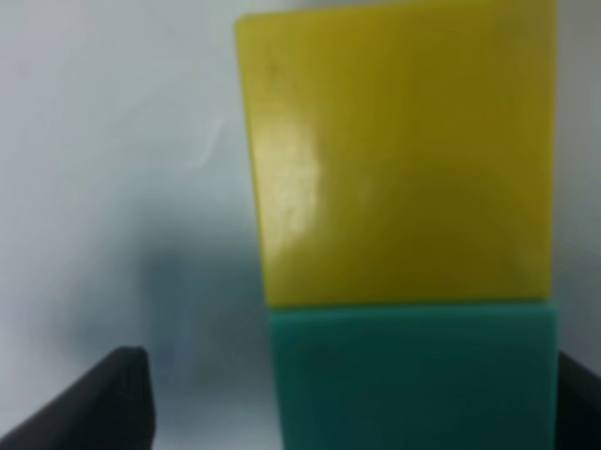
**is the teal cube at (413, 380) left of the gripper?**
No

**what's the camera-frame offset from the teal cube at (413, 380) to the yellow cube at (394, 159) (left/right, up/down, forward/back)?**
0.004 metres to the left, 0.034 metres up, 0.005 metres back

